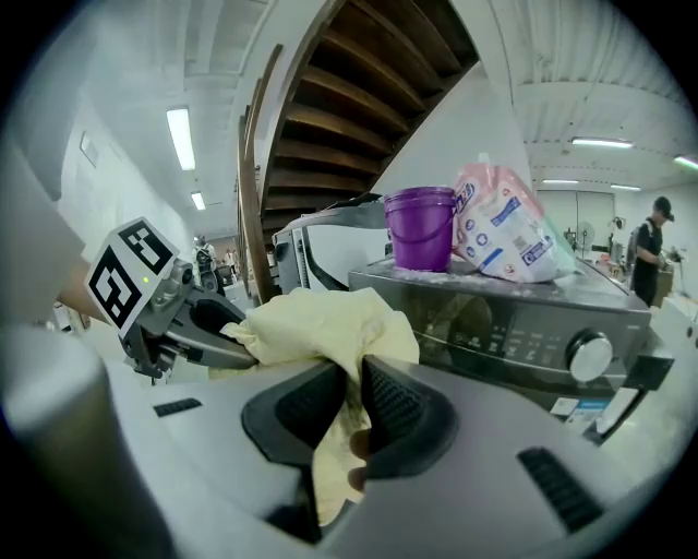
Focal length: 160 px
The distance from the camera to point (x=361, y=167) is 4.9 feet.
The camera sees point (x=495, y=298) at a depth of 0.6 feet.
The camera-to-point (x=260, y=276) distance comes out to 4.8 feet.
